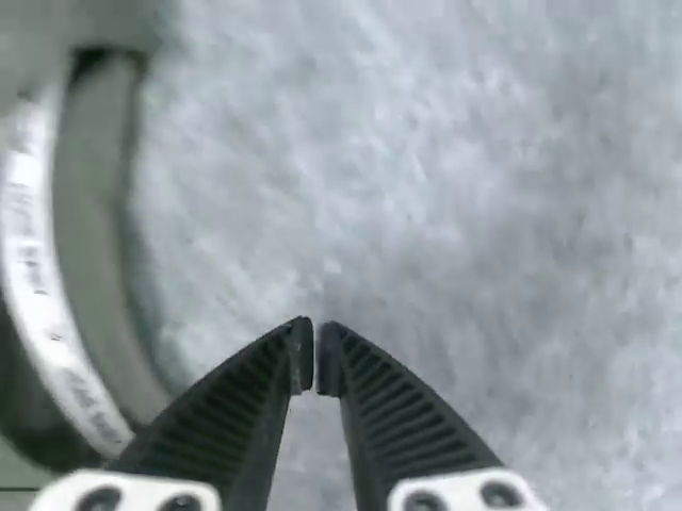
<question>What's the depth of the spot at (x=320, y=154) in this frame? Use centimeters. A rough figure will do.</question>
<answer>12 centimeters</answer>
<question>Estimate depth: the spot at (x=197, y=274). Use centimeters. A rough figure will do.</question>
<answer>13 centimeters</answer>
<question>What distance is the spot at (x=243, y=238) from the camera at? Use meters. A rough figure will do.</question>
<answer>0.12 meters</answer>
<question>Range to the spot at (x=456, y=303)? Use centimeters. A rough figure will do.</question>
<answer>14 centimeters</answer>
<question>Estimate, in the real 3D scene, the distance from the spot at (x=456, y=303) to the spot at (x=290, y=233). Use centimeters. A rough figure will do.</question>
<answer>5 centimeters</answer>
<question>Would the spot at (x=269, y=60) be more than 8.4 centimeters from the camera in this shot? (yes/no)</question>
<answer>Yes</answer>
